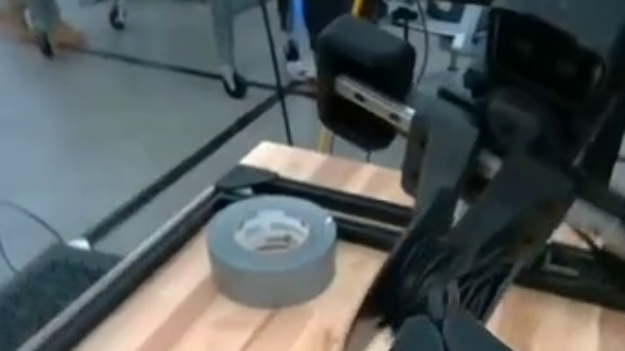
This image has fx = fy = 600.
point (59, 21) z distance from camera (m) = 3.34
distance from camera to point (164, 249) (m) = 0.66
sensor-to-point (92, 212) distance (m) = 2.08
point (59, 21)–point (92, 212) distance (m) = 1.66
point (129, 193)-point (8, 50) closer to camera = point (129, 193)
real distance point (164, 249) to point (254, 63) (m) = 2.64
farther target (point (85, 333), point (254, 63)) = point (254, 63)
